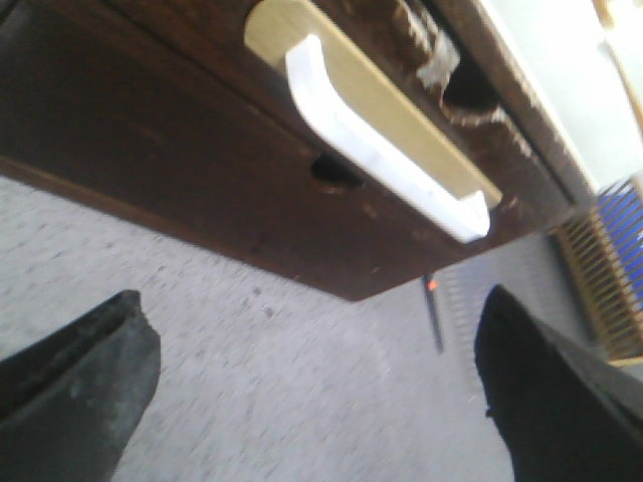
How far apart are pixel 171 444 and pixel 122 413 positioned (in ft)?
0.635

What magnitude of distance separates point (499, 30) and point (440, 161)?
68 millimetres

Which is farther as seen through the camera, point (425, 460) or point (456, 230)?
point (425, 460)

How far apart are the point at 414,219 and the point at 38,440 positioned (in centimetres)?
25.8

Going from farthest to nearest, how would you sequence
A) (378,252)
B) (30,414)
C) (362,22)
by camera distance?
(378,252)
(362,22)
(30,414)

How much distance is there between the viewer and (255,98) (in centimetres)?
20.3

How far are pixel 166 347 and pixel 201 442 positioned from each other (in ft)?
0.177

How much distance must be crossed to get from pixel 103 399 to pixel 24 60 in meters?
0.149

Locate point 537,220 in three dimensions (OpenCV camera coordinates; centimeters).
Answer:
(13.9, 0.1, 32.0)

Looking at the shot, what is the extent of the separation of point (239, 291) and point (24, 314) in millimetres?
139

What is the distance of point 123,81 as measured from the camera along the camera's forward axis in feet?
0.620

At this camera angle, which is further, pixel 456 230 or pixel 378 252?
pixel 378 252

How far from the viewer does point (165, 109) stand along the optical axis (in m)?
0.203

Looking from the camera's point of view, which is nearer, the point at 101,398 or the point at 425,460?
the point at 101,398

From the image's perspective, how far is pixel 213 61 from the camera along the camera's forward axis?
0.606 feet

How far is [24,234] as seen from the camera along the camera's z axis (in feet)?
0.767

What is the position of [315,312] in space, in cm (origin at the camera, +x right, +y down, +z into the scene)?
(-0.5, 7.6, 40.0)

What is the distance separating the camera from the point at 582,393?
72 millimetres

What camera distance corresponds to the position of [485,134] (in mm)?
243

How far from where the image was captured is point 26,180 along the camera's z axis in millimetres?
237

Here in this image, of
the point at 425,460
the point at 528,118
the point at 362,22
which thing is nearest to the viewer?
the point at 362,22

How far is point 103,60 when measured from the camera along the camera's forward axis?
18.1 cm

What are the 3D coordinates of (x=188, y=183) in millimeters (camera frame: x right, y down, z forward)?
(-67, -18, 247)
